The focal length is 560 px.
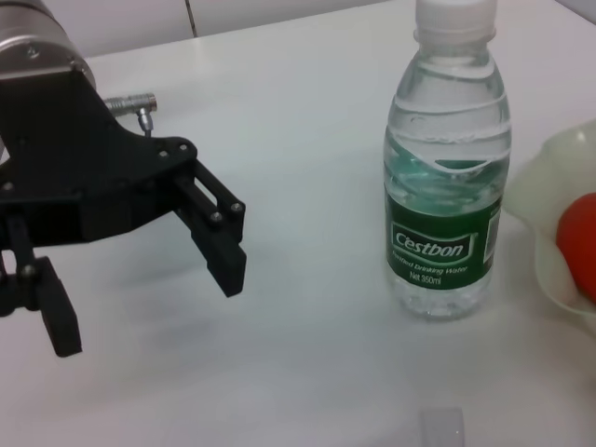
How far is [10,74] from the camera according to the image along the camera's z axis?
25.4 cm

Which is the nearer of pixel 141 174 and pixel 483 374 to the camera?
pixel 141 174

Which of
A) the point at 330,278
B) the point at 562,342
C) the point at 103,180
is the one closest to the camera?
the point at 103,180

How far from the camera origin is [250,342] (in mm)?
324

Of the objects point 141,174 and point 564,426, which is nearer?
point 141,174

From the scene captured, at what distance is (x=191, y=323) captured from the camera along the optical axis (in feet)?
1.113

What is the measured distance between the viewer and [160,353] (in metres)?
0.325

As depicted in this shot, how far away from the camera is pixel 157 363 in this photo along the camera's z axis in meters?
0.320

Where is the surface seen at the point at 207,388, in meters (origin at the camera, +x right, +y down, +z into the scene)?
(-0.052, 0.088, 0.304)

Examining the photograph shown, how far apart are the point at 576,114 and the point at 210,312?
33.4cm

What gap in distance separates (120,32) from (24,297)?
0.543 meters

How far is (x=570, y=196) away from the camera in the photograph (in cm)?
34.2

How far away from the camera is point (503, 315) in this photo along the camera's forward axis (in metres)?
0.321

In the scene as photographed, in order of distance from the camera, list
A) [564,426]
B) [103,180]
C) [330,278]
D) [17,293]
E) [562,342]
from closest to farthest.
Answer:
[17,293] → [103,180] → [564,426] → [562,342] → [330,278]

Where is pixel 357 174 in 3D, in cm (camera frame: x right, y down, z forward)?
(4.1, -3.9, 43.4)

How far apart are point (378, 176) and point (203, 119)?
0.184m

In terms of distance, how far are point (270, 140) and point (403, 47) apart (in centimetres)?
20.2

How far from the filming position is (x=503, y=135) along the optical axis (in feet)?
0.829

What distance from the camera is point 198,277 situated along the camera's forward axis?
367 mm

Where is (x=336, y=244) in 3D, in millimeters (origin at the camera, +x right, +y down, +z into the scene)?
(22, 13, 378)

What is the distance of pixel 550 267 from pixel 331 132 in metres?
0.244

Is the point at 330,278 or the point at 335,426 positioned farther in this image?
the point at 330,278

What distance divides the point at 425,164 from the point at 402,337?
10.8 centimetres
